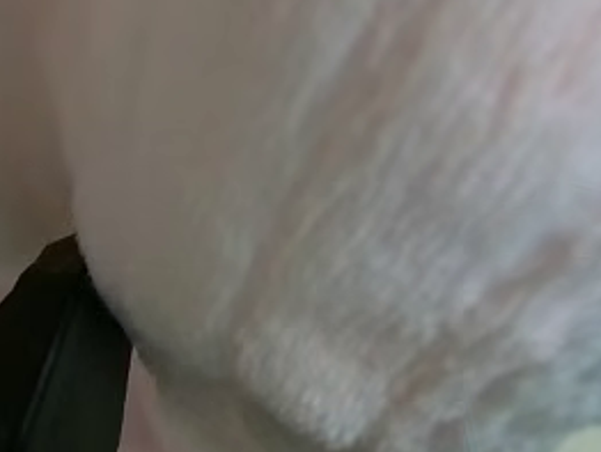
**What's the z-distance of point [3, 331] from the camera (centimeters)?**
8.8

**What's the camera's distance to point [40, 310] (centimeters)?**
9.1

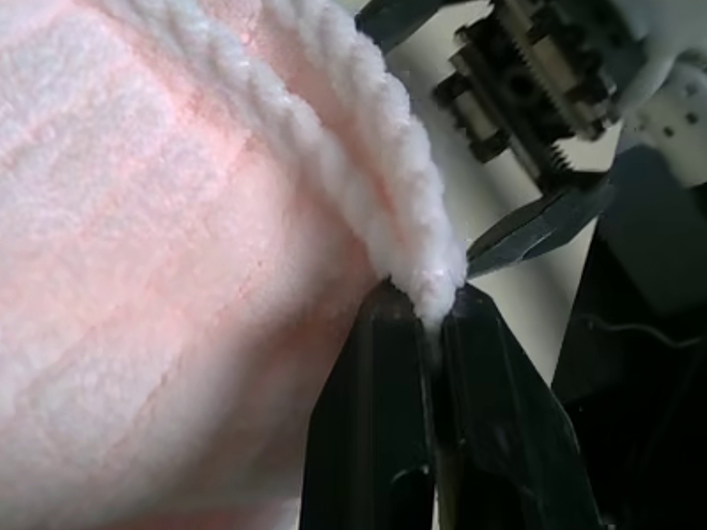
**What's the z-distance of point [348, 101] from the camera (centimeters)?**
13.2

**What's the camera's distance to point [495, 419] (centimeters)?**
8.4

